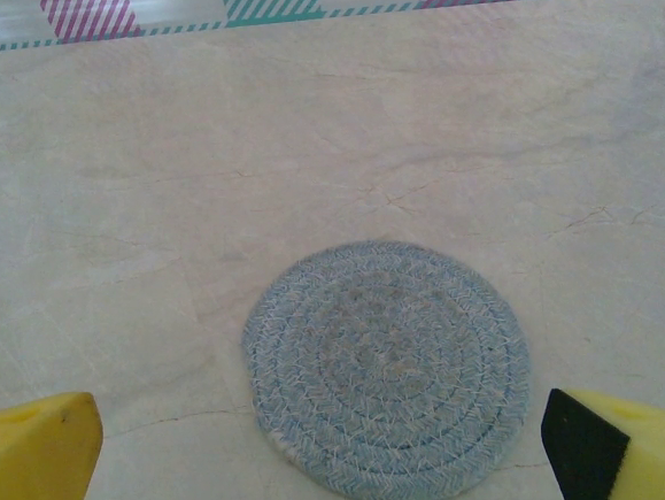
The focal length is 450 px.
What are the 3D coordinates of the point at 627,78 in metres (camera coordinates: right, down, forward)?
(0.180, -0.104, 0.278)

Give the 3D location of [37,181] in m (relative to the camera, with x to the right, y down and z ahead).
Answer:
(-0.181, -0.042, 0.267)

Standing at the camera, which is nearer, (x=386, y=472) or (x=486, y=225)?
(x=386, y=472)

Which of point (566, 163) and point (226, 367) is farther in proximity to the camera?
point (566, 163)

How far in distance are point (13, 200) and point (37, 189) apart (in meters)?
0.014

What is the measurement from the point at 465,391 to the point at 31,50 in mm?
458

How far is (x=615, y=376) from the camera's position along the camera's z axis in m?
0.164

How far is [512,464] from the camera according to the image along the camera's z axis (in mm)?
148

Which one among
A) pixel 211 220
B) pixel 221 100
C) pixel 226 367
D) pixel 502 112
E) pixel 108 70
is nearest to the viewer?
pixel 226 367

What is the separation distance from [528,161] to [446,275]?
0.089 metres

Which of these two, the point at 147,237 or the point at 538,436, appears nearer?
the point at 538,436

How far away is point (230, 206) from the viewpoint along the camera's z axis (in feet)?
0.781

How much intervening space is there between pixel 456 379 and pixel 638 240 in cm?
10.7

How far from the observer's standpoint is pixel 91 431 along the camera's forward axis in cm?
8.7

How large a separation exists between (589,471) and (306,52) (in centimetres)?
32.6

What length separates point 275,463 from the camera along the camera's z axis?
0.154 m

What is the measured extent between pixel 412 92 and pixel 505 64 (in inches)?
2.68

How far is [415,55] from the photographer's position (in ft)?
1.048

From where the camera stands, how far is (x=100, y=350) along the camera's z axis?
0.188 m

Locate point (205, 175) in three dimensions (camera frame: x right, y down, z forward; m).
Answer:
(-0.073, -0.043, 0.256)

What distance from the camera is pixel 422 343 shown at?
17.8 centimetres

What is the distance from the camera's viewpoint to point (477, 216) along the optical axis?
0.218 m

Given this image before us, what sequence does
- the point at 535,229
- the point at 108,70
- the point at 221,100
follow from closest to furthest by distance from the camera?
the point at 535,229
the point at 221,100
the point at 108,70
